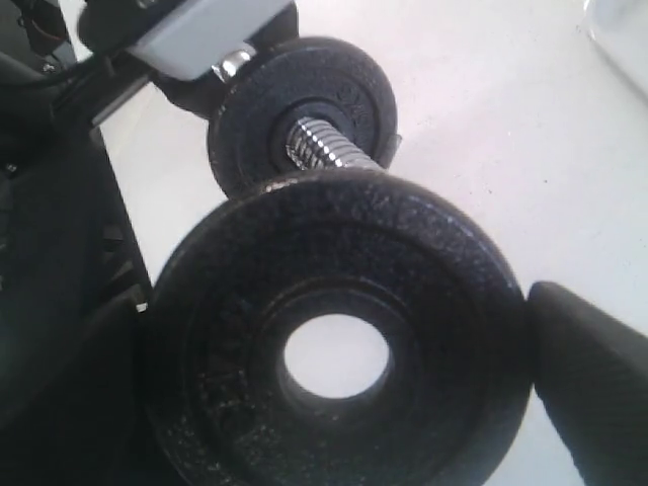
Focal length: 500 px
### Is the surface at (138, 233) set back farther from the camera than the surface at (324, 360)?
yes

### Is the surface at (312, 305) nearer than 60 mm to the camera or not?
no

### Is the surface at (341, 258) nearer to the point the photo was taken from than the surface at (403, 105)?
yes

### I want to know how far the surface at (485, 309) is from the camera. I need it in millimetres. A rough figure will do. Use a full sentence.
Relative to the camera, the surface at (485, 309) sits at a depth of 100 mm.

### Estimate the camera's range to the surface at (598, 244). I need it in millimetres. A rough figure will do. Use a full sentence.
The surface at (598, 244) is at a depth of 287 mm.

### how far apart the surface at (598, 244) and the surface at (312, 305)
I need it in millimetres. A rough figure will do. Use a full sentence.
Going straight from the surface at (598, 244) to the surface at (312, 305) covers 246 mm.

